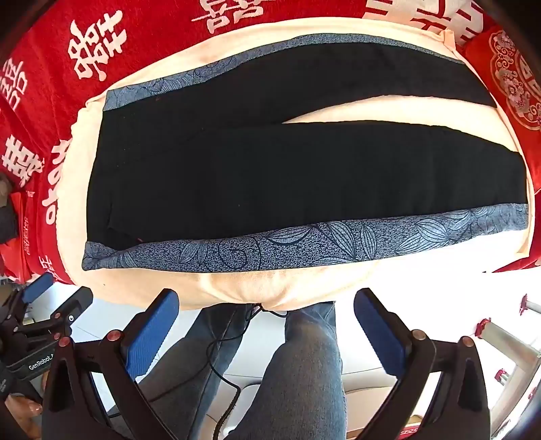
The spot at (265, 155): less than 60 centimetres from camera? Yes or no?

yes

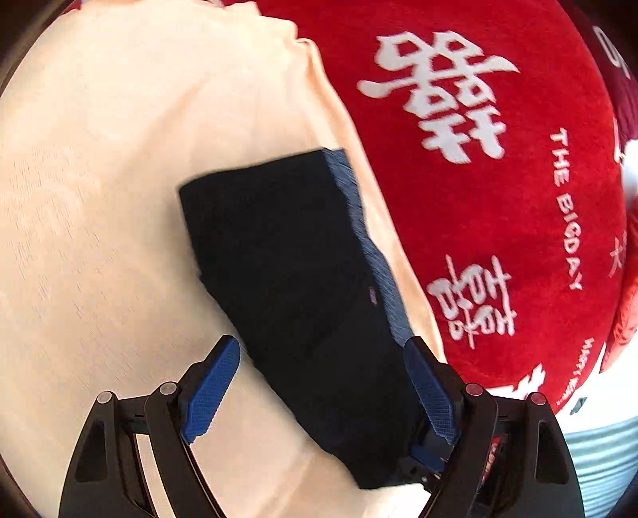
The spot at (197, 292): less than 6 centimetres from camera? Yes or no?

no

